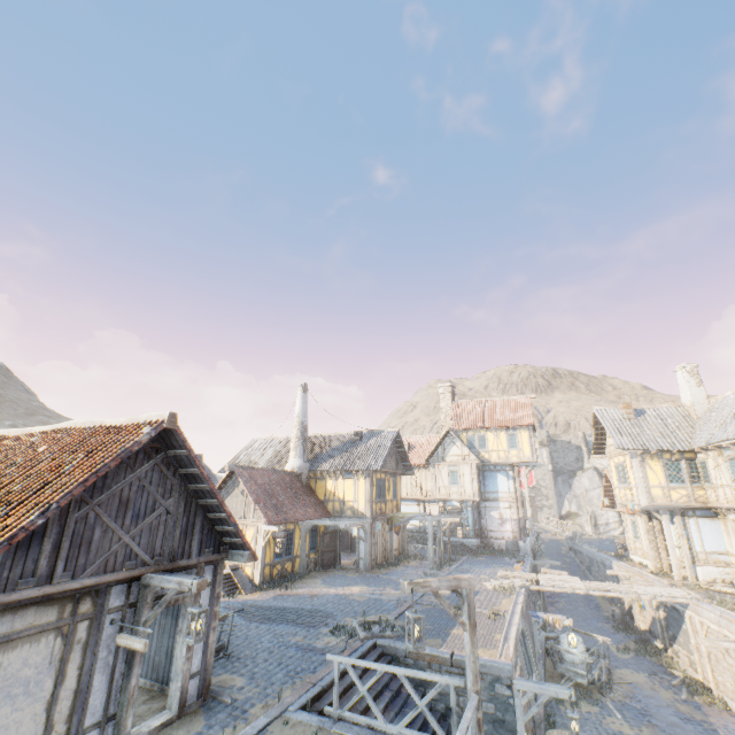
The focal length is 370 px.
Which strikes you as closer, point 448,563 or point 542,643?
point 542,643

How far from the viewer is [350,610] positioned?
1488 cm

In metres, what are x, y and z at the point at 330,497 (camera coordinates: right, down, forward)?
(-2.49, 8.70, 24.53)

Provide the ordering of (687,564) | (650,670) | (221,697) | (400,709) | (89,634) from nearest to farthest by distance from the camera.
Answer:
1. (89,634)
2. (221,697)
3. (400,709)
4. (650,670)
5. (687,564)

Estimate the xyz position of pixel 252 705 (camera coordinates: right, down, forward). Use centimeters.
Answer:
(-259, 759, 824)

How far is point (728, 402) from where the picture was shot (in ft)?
65.3

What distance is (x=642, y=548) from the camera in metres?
25.2

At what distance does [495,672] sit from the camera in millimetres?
10344

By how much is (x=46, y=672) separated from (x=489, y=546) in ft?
97.7

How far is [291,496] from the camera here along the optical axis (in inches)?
883

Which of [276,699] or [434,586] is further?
[276,699]

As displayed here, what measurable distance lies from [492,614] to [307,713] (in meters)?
8.96

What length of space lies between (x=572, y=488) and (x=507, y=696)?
5925cm

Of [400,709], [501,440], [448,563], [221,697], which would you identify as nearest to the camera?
[221,697]

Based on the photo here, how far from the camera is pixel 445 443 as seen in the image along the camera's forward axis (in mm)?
33125

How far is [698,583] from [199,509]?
24880 millimetres

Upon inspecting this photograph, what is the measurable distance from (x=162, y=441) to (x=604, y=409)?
25.9 m

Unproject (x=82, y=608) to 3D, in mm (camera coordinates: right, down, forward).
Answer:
(-4999, 4215, 6438)

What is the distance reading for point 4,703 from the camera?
17.7ft

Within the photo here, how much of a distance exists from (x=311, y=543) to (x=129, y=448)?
18229 mm

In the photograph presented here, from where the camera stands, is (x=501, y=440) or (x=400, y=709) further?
(x=501, y=440)

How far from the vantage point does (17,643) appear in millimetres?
5625

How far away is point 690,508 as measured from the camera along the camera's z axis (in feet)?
66.9
